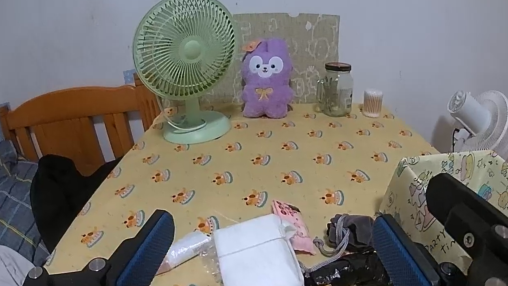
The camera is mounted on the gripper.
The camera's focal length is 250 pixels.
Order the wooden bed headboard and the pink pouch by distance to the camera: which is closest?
Of the two, the wooden bed headboard and the pink pouch, the one nearest the camera is the pink pouch.
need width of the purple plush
The estimated width of the purple plush is 12.4 centimeters.
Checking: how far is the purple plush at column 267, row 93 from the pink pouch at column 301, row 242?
The vector from the purple plush at column 267, row 93 to the pink pouch at column 301, row 242 has a length of 44.0 centimeters.
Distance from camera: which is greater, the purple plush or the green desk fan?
From the camera's viewpoint, the farther of the purple plush and the green desk fan is the purple plush.
